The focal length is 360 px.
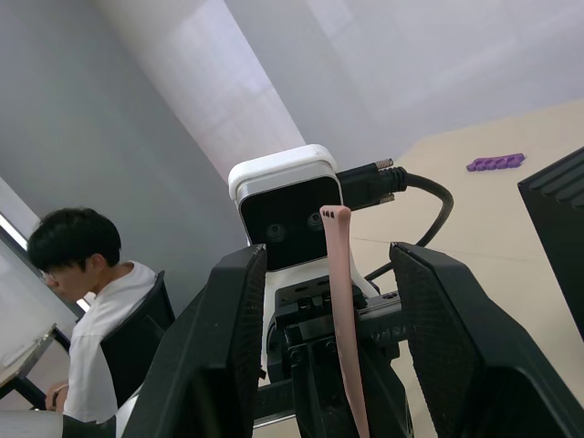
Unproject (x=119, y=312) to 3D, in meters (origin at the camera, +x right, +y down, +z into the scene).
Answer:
(-0.491, 0.272, 1.016)

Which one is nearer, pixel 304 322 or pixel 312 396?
pixel 312 396

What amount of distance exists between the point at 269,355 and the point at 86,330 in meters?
1.029

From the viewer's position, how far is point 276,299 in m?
0.159

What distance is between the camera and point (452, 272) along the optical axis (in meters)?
0.073

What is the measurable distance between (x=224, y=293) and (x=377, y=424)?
61mm

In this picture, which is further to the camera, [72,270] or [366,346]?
[72,270]

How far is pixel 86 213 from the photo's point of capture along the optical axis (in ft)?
3.364

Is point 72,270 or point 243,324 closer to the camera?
point 243,324

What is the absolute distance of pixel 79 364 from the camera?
0.946 m

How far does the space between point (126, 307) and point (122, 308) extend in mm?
11

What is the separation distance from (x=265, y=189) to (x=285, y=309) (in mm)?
50

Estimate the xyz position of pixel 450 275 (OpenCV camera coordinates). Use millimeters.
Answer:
(33, 12, 73)

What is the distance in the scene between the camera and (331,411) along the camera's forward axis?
98mm

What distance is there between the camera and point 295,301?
152 mm

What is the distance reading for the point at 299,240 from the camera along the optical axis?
15.2 cm

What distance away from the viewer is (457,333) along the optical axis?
6.3 centimetres
